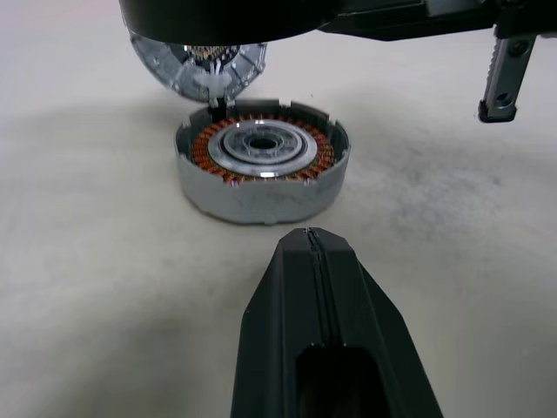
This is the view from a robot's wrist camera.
Could you tell me how far apart the surface at <102, 341> and the surface at <341, 287> really are? -> Best guess: 90 mm.
Is the surface at <404, 344> or the surface at <43, 279> the nearer one? -> Closer: the surface at <404, 344>
Is the surface at <102, 341> farther from the camera than the surface at <445, 157>, or is it the other way around? -> the surface at <445, 157>
